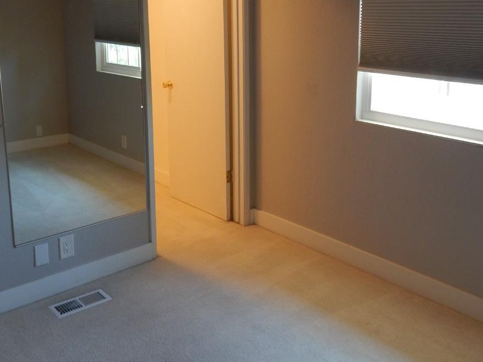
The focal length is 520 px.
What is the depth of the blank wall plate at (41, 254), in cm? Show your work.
Edge pixels: (40, 243), (42, 266)
Physical span ~ 11.8 cm
Span in pixels = sqrt((42 - 40)**2 + (266 - 243)**2) = 23 px
Depth = focal length * physical span / span in pixels = 520 * 11.8 / 23 = 266.8 cm
